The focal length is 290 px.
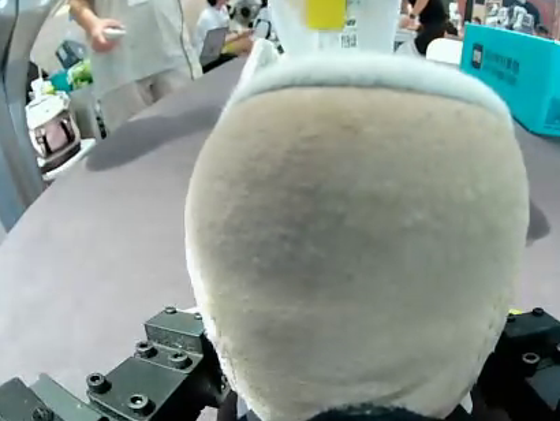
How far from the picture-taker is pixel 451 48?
115.8cm

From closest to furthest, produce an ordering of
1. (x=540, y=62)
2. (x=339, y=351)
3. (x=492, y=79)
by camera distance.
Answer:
1. (x=339, y=351)
2. (x=540, y=62)
3. (x=492, y=79)

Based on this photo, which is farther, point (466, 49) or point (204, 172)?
point (466, 49)

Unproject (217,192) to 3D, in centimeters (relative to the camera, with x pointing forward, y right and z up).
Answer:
(5.3, -1.2, 0.3)

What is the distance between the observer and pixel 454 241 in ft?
0.142

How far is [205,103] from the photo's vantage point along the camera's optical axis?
0.447 metres

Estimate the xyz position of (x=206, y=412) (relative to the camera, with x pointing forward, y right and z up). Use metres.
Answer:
(0.103, -0.039, -0.088)

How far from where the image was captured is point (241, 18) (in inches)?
118.23

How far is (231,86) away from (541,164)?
1.735 feet

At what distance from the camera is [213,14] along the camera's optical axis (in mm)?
2236

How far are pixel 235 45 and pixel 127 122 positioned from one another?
2182mm

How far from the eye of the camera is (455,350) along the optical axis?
0.047 m

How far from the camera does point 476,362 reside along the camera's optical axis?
0.049 meters

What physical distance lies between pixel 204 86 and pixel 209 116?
0.213m

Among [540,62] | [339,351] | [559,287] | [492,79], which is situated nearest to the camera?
[339,351]

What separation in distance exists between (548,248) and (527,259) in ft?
0.084

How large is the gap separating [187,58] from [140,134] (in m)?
0.663

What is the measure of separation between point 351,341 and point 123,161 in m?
0.338

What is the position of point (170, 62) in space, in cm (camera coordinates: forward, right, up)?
(82.8, -39.9, 47.2)

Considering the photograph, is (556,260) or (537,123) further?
(537,123)

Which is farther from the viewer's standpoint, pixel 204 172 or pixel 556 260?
pixel 556 260

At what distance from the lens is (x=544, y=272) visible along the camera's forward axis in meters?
0.121

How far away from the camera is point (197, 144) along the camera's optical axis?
315 mm
